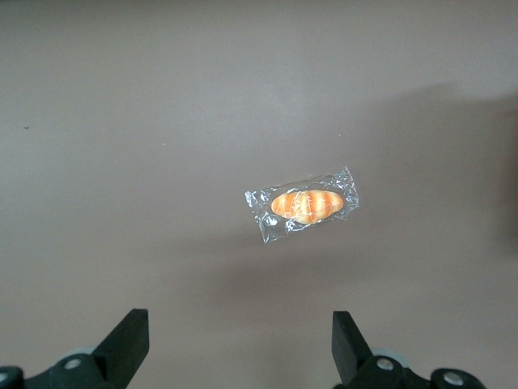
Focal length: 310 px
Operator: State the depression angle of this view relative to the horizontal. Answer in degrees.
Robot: 86°.
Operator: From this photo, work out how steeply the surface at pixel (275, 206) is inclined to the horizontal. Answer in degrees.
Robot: 8°.
